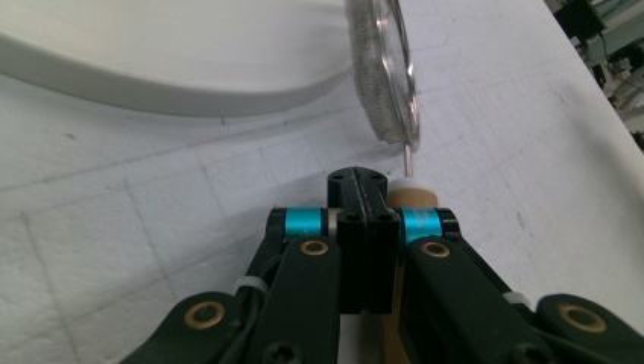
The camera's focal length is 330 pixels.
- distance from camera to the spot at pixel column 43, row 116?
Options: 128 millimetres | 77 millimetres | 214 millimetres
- 77 millimetres
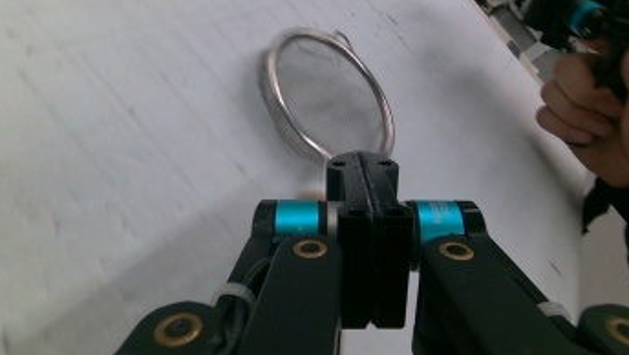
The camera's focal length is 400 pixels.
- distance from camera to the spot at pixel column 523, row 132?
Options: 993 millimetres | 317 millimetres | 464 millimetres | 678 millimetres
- 317 millimetres
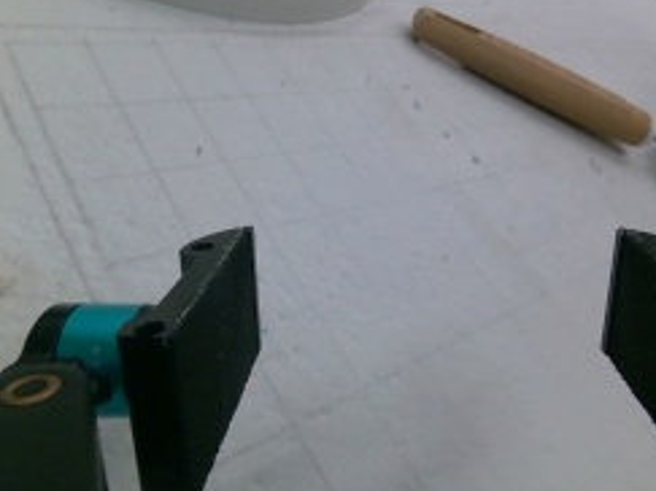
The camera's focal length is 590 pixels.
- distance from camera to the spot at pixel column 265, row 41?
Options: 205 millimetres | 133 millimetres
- 205 millimetres
